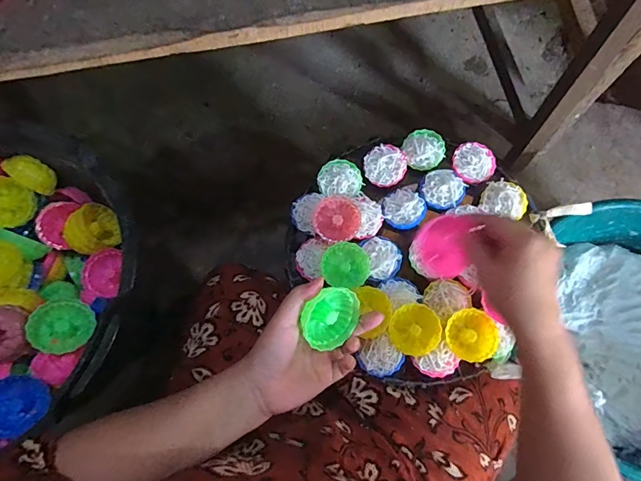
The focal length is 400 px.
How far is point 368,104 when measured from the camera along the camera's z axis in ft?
3.150

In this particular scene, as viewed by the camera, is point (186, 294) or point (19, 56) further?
point (186, 294)

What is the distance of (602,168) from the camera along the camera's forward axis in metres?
0.847

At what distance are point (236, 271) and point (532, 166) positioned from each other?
2.229ft

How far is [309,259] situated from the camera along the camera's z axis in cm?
53.7

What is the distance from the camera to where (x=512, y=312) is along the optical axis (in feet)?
1.048

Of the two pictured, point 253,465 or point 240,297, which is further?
point 240,297

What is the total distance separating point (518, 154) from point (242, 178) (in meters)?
0.564

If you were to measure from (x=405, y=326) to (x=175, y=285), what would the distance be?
0.515m

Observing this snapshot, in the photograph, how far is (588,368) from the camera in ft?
2.187

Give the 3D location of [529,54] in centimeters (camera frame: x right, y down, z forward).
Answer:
(52.9, -46.8, 97.2)

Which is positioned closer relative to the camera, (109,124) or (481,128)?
(481,128)

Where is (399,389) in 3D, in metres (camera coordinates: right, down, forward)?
(0.107, 0.199, 0.531)

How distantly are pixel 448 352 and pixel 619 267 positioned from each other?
0.469 metres

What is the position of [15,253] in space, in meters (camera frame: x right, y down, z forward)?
(-0.364, 0.016, 0.516)

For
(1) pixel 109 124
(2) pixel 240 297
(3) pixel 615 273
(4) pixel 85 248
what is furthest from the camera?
(1) pixel 109 124

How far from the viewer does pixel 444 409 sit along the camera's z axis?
50.4cm

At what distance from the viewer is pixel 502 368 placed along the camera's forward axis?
1.544ft

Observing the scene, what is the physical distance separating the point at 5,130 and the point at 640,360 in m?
1.016

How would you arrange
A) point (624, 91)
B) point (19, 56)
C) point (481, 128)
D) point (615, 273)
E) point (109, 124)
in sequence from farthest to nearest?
point (624, 91), point (109, 124), point (481, 128), point (615, 273), point (19, 56)

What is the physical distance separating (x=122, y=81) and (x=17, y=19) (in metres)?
0.459

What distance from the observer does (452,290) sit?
49.7 centimetres

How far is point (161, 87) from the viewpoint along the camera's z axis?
94.3cm
